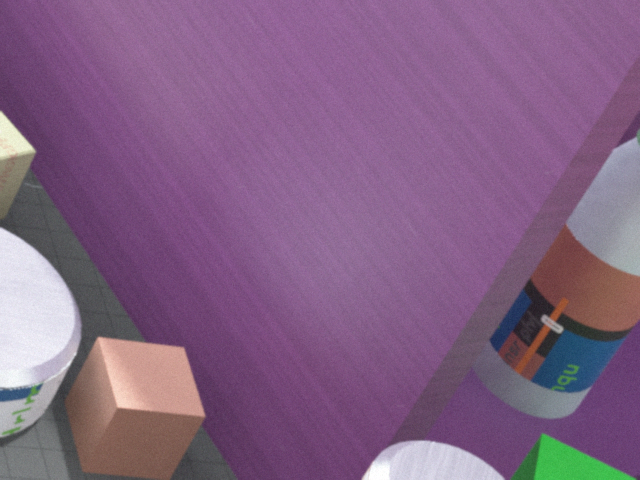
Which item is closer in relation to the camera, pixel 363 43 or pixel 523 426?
pixel 363 43

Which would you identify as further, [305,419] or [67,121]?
[67,121]

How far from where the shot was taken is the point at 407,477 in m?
0.701

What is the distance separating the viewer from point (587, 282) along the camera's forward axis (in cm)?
91.0

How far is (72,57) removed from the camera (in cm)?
93.0

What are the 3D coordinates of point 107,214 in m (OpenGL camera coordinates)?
(-0.081, 0.010, -0.921)

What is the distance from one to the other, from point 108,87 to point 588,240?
7.45 inches

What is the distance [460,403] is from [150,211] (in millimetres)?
143

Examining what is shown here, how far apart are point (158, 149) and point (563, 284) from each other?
0.161 metres

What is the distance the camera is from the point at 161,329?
90.2 cm

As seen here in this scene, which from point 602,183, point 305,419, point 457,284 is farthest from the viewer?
point 602,183

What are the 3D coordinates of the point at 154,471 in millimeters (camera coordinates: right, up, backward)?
(-58, -82, -854)

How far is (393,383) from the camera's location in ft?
2.650

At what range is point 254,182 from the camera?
0.854 metres

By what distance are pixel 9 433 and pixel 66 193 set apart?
137mm

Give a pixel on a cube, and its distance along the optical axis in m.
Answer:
(134,409), 0.828 m

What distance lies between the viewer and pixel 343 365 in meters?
0.826

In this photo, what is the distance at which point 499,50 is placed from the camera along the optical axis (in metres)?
0.758
